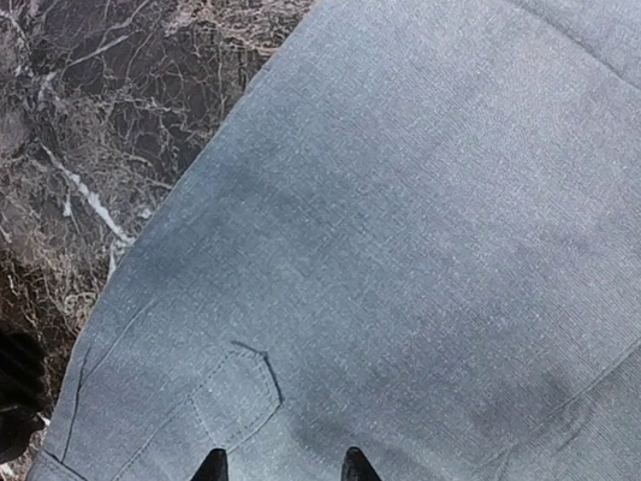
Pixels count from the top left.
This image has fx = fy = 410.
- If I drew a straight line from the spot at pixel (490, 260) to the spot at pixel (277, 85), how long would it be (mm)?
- 99mm
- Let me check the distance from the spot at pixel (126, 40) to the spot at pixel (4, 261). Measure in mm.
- 141mm
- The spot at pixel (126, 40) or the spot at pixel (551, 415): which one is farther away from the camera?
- The spot at pixel (126, 40)
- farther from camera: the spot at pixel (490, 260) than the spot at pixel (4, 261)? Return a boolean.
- False
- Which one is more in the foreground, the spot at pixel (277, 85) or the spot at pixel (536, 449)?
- The spot at pixel (536, 449)
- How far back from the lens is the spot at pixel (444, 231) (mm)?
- 132mm
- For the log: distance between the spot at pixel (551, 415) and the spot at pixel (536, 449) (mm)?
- 13mm
